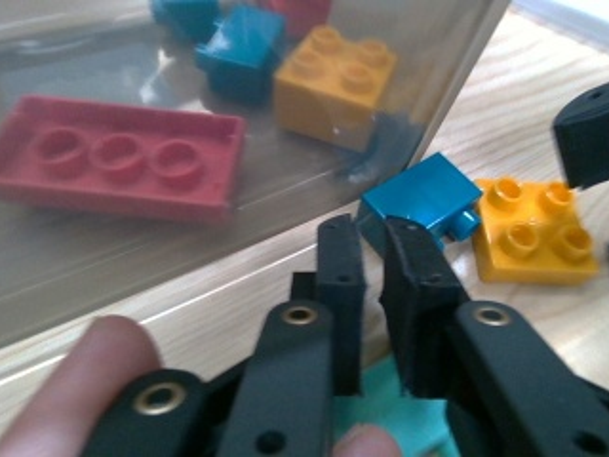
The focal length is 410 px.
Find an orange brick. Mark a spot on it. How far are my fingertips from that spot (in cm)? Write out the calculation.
Where the fingertips would meet: pixel (368, 256), depth: about 11.4 cm
Orange brick: pixel (533, 242), depth: about 11.7 cm
Forward = object depth - fingertip depth = 11.7 - 11.4 = 0.3 cm
Right of the fingertips: about 4.7 cm
Down from the fingertips: about -0.3 cm
Straight-line distance = sqrt(forward^2 + right^2 + down^2) = sqrt(0.3^2 + 4.7^2 + (-0.3)^2) = 4.7 cm
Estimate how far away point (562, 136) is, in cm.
10.3
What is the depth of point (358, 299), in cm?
6.4
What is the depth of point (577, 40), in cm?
19.8
